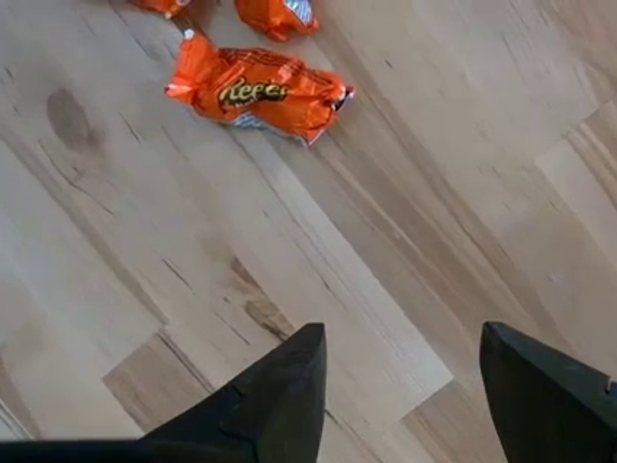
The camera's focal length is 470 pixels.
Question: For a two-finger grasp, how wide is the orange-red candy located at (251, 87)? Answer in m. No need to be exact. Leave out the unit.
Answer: 0.03

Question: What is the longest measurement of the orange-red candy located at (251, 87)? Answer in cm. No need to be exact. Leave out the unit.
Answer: 7

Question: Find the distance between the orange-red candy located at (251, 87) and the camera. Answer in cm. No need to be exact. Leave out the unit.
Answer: 19

